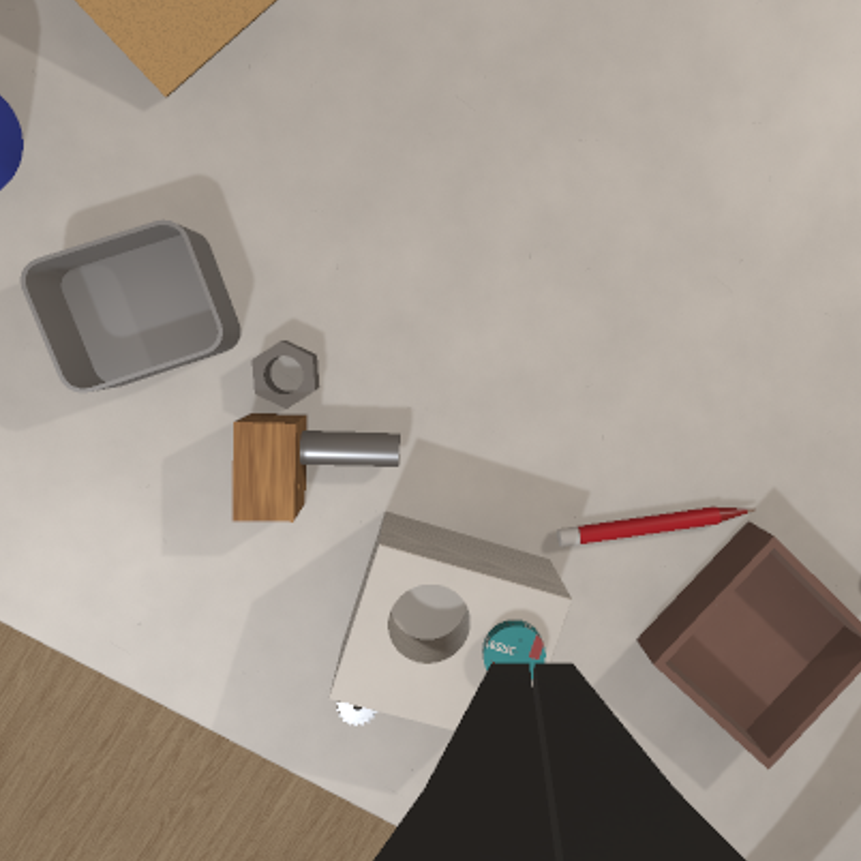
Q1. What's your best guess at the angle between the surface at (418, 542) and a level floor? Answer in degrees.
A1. 90

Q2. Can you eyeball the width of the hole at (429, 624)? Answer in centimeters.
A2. 5

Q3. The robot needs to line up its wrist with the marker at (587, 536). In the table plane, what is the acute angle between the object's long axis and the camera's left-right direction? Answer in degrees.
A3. 7

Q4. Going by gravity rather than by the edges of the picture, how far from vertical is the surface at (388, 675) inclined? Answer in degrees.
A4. 90

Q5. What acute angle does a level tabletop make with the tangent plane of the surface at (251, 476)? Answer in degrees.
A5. 0

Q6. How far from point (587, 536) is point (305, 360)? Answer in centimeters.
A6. 23

